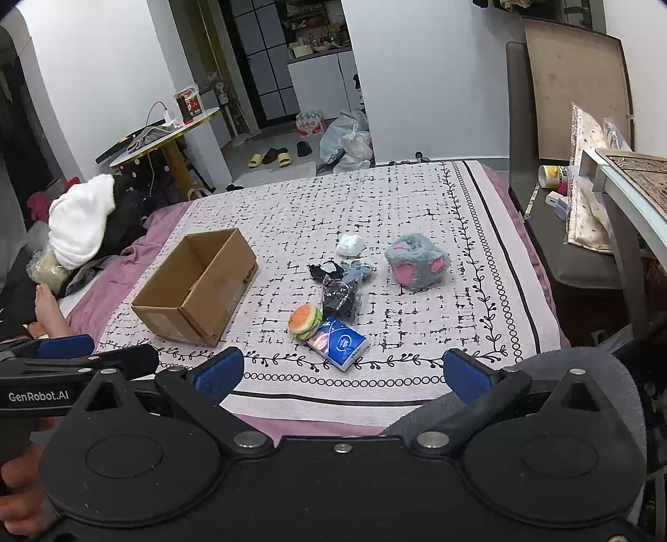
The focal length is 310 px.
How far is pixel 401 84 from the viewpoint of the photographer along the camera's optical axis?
1.404m

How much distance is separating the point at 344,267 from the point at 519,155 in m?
0.588

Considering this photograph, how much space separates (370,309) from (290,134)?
9.449 feet

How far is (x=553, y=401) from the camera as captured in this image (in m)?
0.062

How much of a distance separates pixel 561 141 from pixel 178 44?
2.243m

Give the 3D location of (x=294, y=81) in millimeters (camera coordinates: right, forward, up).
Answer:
(-455, 2502, 1818)

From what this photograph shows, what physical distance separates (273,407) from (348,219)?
431 mm

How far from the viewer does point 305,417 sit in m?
0.361

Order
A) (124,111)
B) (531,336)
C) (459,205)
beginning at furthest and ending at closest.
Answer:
1. (124,111)
2. (459,205)
3. (531,336)

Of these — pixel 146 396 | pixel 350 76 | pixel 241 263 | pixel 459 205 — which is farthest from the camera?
pixel 350 76

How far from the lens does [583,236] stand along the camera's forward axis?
474 millimetres

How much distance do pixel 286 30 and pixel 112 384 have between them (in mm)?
3562

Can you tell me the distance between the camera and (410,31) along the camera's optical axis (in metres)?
1.186

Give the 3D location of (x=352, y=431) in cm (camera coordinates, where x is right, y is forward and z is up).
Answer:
(1.2, 33.7, -18.6)

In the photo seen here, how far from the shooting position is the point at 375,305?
0.474 meters

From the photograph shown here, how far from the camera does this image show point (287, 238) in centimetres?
66.9

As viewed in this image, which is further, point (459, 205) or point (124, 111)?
point (124, 111)

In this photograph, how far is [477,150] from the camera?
158.1 centimetres

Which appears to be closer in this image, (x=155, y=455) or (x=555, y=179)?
(x=155, y=455)

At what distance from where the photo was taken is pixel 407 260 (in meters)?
0.454

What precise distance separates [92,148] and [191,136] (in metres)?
0.694

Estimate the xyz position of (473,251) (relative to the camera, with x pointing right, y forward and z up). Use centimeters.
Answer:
(22.7, 50.9, 4.1)

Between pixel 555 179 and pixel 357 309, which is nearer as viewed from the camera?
pixel 357 309
